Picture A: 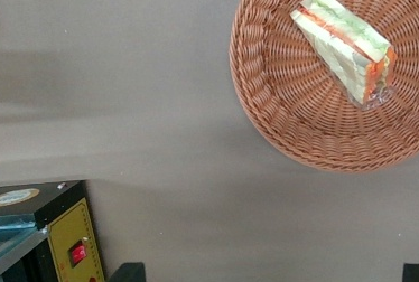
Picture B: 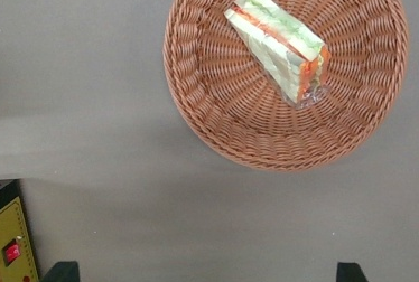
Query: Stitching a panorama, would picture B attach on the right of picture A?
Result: yes
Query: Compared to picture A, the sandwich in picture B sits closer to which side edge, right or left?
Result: left
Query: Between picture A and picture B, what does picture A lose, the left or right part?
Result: right
